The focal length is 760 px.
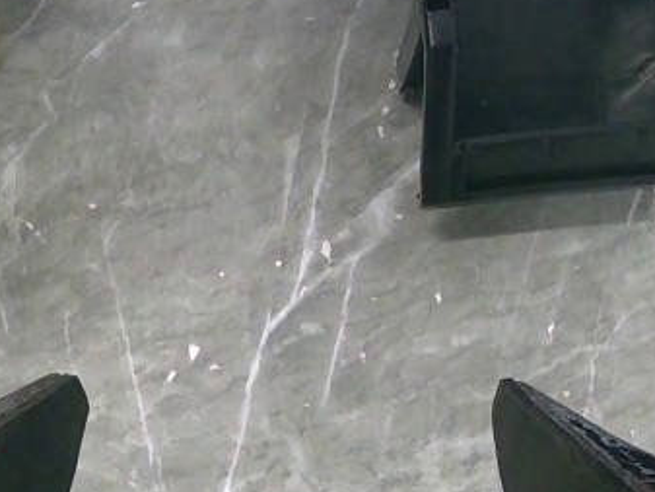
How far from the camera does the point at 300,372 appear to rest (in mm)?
303

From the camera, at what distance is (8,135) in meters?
0.31

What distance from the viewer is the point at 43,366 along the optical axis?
11.92 inches

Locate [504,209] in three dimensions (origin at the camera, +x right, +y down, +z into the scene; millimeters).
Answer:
(71, -14, 310)

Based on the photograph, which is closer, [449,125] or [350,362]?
[449,125]

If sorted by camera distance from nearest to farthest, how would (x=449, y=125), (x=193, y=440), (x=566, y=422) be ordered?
(x=566, y=422)
(x=449, y=125)
(x=193, y=440)

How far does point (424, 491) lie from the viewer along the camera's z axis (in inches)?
11.76

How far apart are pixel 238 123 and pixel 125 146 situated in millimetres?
47

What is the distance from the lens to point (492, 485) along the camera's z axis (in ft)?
0.98

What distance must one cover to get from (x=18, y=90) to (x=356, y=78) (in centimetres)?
13.8

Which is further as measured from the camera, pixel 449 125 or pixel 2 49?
pixel 2 49

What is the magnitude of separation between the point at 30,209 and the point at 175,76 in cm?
8.0

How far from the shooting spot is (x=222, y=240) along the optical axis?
0.31m

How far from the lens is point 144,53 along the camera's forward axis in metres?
0.32

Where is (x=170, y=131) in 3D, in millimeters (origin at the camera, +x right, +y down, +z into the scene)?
(-64, -46, 312)

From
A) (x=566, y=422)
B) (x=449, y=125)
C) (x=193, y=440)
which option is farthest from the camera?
(x=193, y=440)

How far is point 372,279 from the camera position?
307mm

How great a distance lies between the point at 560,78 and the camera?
31.4cm

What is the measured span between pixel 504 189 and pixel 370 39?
0.09 metres

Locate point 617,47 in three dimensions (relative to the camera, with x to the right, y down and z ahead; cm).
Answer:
(11.7, -8.0, 31.5)

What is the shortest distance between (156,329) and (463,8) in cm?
17.9

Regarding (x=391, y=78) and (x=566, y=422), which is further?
(x=391, y=78)

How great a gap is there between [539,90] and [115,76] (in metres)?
0.17
